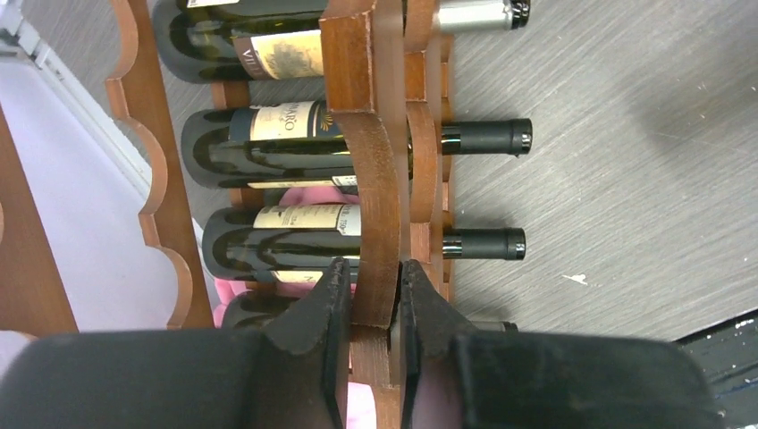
Input: Of the wine rack at pixel (388, 73) and the wine bottle at pixel (227, 39), which is nearer to your fingertips?
Output: wine rack
Input: How far laterally do the gripper fingers have to travel to be aligned with the scalloped rail at pixel (135, 88) (millimetres)? Positive means right.
Output: -169
Input: Is the scalloped rail at pixel (135, 88) still farther away than 80 millimeters along the line the tool tip is pointing?
Output: yes
